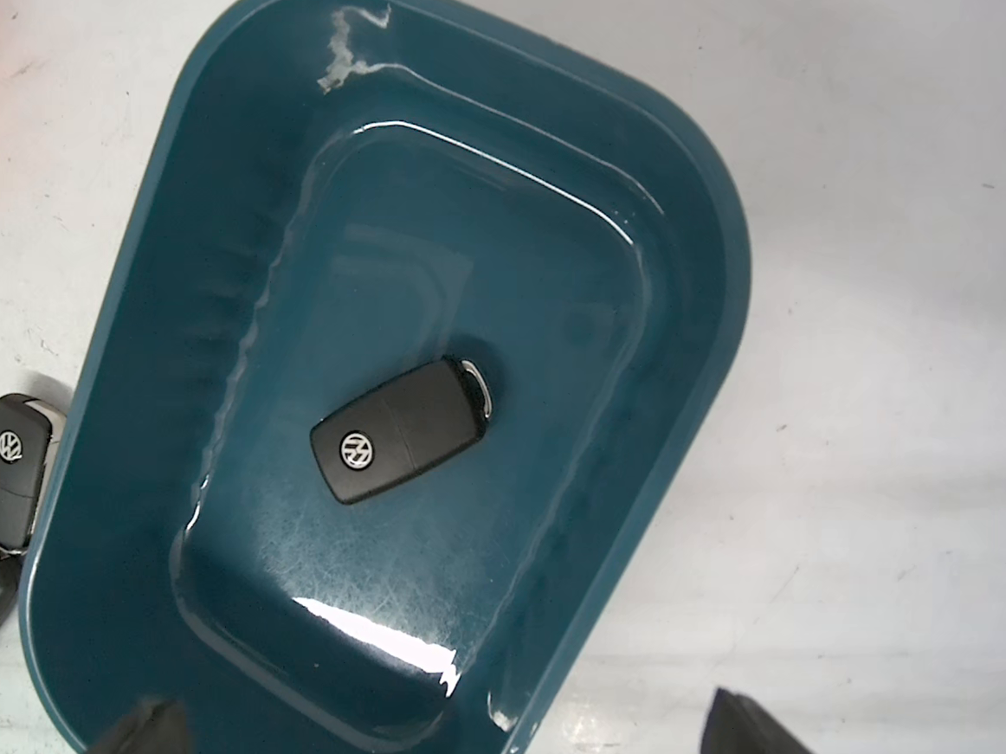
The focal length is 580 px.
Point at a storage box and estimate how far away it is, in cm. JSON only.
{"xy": [133, 334], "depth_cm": 19.0}
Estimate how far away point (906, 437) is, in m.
0.188
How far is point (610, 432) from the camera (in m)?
0.205
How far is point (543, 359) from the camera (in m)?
0.211
